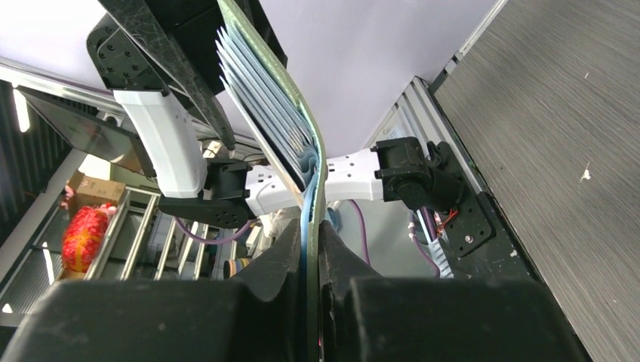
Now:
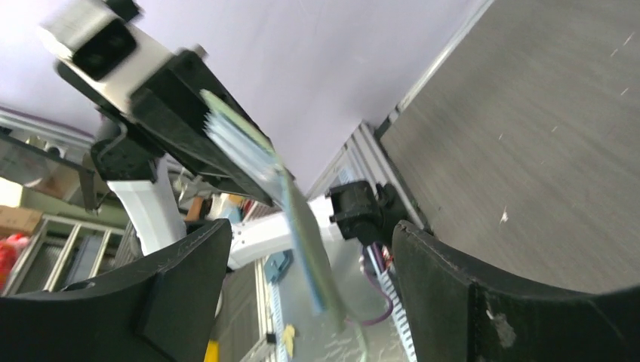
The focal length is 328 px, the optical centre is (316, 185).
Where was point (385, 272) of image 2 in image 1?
[436, 240]
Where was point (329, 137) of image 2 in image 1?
[378, 96]
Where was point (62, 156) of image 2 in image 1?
[118, 125]
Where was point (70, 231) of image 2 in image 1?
[148, 200]
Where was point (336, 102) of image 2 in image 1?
[384, 56]
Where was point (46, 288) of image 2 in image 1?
[132, 250]
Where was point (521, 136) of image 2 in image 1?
[618, 71]
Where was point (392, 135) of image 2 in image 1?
[448, 88]
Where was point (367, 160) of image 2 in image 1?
[419, 118]
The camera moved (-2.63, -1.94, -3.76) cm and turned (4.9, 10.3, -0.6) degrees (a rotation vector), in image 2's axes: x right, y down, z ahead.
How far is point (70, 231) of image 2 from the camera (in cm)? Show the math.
In image 1: (148, 200)
Lens distortion: small
With the camera's turn undone = (148, 200) rotated by (-4.9, -10.3, 0.6) degrees = (63, 230)
Parallax in x = 63 − 70 = -7 px, too small to triangulate
Estimated depth ≈ 363.9 cm
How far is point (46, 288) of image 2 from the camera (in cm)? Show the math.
In image 1: (132, 250)
Lens distortion: small
With the camera's turn undone = (132, 250) rotated by (-4.9, -10.3, 0.6) degrees = (38, 288)
Parallax in x = 38 − 46 = -8 px, too small to triangulate
Estimated depth ≈ 322.9 cm
